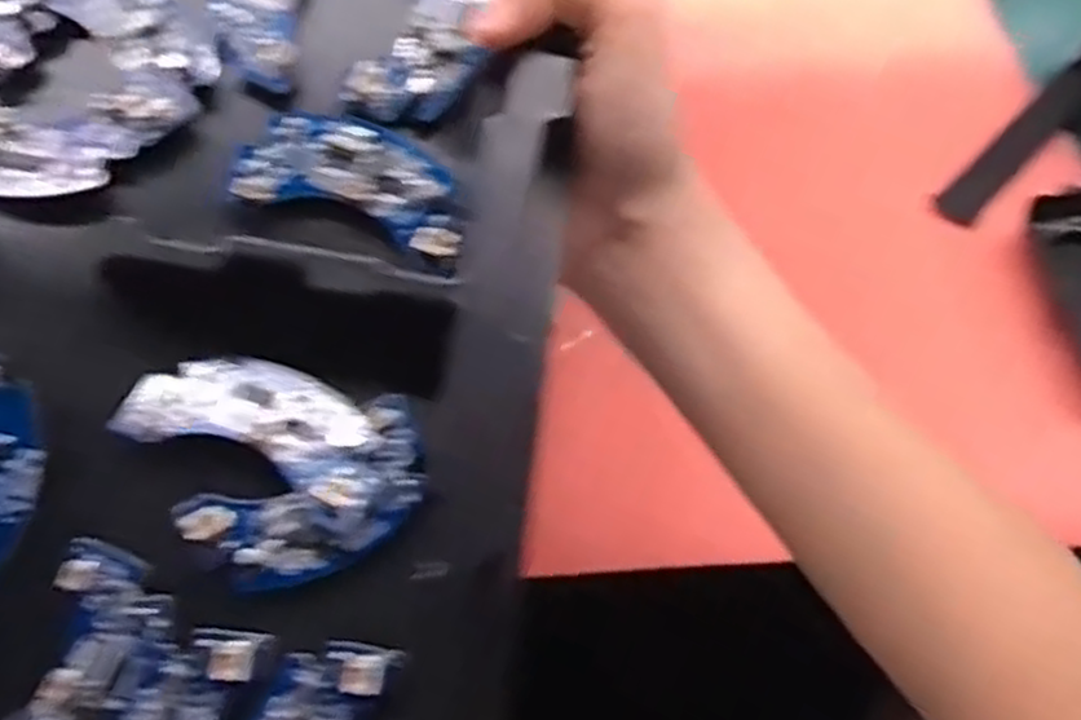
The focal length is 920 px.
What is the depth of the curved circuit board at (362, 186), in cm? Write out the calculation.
Endpoints: (234, 159), (462, 236)
Real span: about 6.7 cm
Span in pixels = sqrt((462 - 234)^2 + (236 - 159)^2) = 241 px
Distance = focal length * real span / span in pixels = 920 * 6.7 / 241 = 25.6 cm
